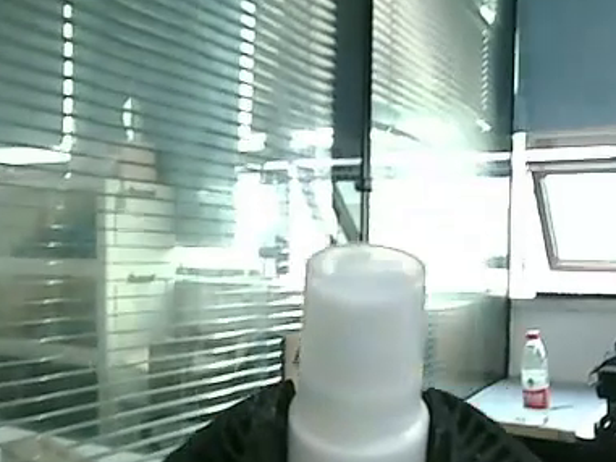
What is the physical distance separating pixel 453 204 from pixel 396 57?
35.8 centimetres

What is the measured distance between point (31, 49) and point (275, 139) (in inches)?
14.79

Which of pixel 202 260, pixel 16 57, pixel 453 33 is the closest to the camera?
pixel 16 57

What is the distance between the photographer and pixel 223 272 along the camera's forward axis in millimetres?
1031

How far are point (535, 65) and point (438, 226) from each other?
0.549m

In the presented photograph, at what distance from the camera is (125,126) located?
898mm

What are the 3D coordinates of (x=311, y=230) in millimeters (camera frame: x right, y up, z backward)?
(5, 1, -1168)

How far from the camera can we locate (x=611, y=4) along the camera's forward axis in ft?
5.467

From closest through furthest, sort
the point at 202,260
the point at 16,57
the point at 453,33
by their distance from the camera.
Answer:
the point at 16,57
the point at 202,260
the point at 453,33

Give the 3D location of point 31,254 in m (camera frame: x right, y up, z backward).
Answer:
(-0.293, -0.027, -0.822)

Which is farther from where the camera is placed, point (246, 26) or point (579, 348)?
point (579, 348)

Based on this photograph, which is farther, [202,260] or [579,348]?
[579,348]

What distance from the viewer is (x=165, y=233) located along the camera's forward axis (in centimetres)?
95.3

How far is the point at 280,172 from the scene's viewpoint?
3.634 feet

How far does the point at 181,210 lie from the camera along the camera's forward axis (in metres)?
0.970

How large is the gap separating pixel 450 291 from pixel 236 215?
25.67 inches

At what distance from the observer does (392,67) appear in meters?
1.313

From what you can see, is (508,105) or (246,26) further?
(508,105)

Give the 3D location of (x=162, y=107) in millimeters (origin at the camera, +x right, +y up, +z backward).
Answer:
(-176, 150, -937)

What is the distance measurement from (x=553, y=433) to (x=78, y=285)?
82.9cm

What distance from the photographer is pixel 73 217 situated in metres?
0.857

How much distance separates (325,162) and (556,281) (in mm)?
859

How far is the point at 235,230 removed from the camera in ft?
3.419
